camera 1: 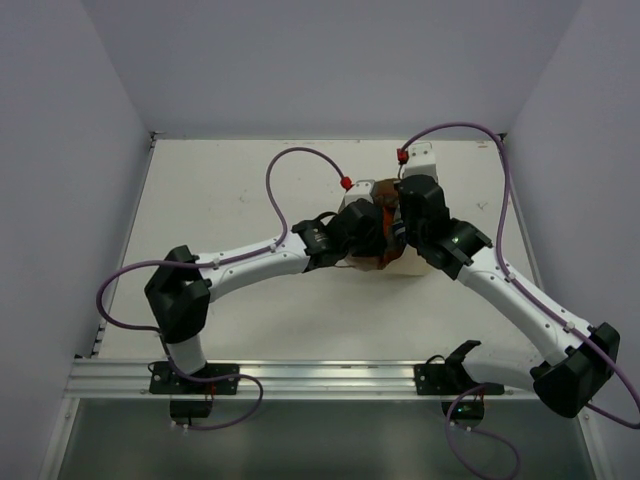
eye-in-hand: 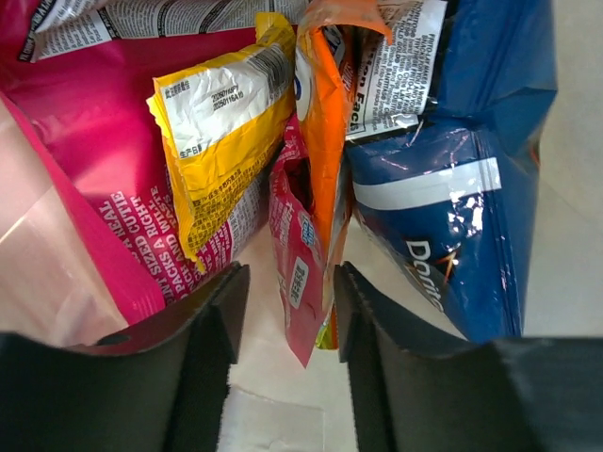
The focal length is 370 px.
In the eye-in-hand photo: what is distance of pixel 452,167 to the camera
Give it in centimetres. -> 12.1 centimetres
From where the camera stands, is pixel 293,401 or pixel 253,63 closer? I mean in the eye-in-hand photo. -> pixel 253,63
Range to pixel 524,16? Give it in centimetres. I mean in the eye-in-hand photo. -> 10.9 centimetres
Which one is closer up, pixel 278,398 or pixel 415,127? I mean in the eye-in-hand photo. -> pixel 415,127
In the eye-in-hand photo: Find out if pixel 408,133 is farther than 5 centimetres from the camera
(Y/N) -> Y
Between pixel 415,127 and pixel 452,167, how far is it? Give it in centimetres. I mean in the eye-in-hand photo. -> 1.8 centimetres
